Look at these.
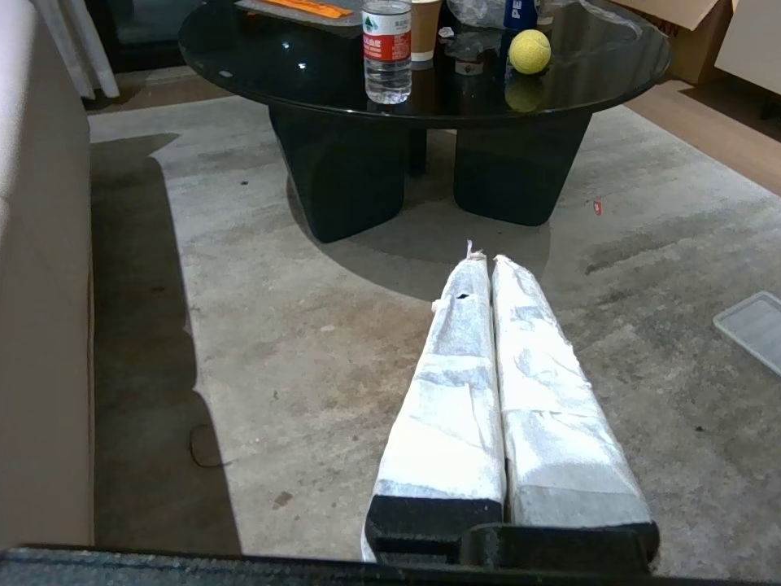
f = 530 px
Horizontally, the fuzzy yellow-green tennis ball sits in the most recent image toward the right.
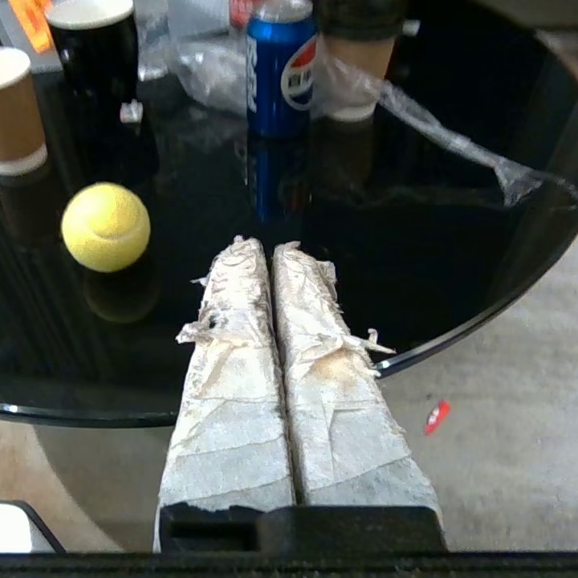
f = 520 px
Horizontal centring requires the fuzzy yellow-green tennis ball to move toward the right.
